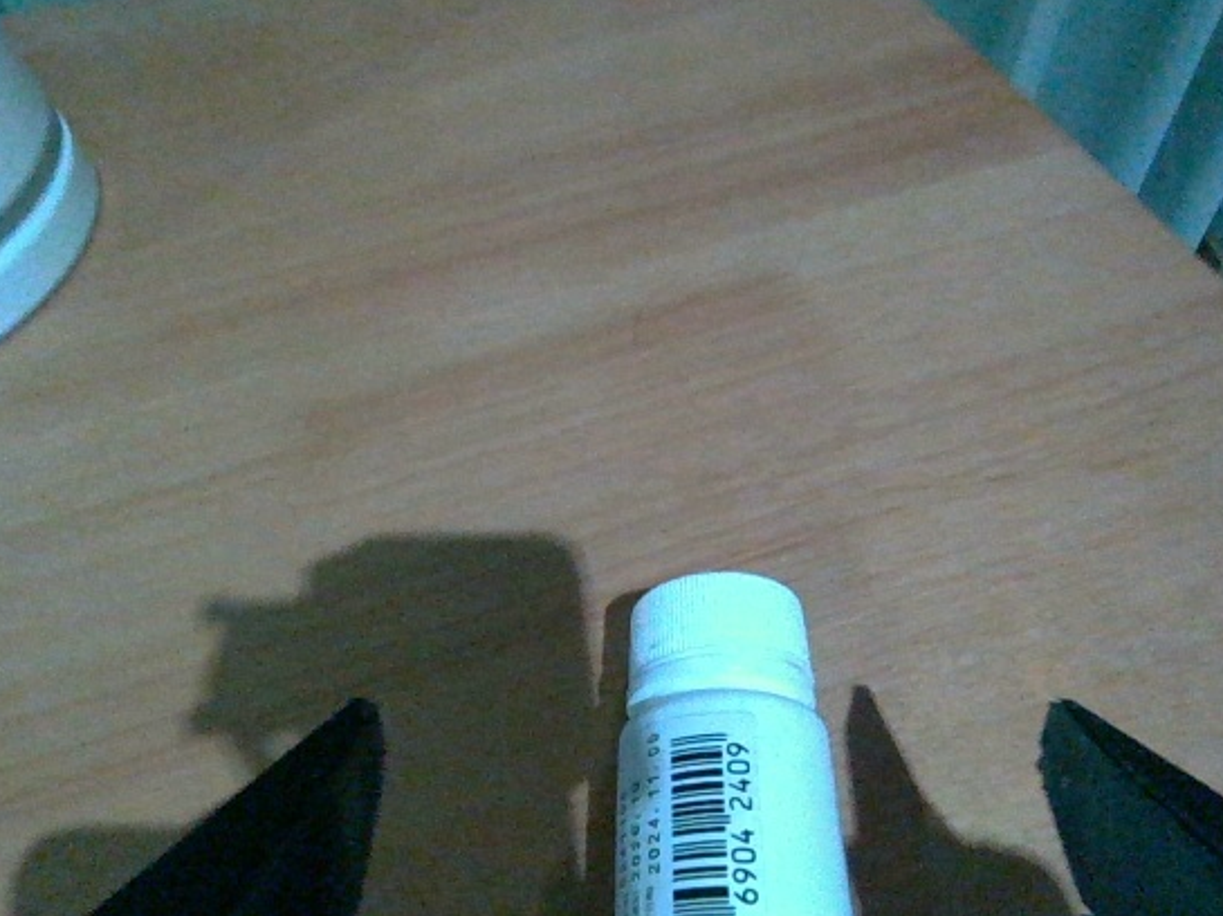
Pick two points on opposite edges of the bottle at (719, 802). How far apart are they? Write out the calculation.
Actual size ≈ 2.9 cm
Opposite edges: (618, 802), (838, 802)
Size in the image = 838 - 618 = 220 px
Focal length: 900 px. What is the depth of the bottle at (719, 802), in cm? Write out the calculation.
Depth = focal length * actual size / size in the image = 900 * 2.9 / 220 = 11.9 cm
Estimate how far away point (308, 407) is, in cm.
18.6
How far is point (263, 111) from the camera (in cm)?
25.1
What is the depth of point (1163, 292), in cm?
19.5
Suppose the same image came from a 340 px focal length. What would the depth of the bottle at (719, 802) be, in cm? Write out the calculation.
Depth = focal length * actual size / size in the image = 340 * 2.9 / 220 = 4.5 cm
